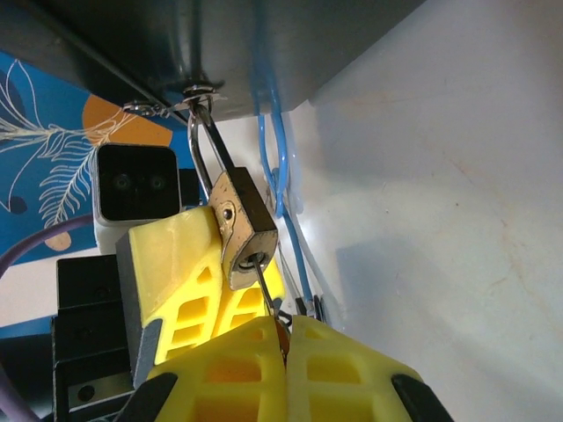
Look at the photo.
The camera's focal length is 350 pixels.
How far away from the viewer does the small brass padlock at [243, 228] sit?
9.4 cm
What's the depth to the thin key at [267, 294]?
11.6 cm
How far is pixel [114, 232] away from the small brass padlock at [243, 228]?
11.6 cm
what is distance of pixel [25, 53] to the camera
7.1 cm
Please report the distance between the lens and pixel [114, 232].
18.1 cm
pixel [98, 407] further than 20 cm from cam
no
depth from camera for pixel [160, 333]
11.2 cm
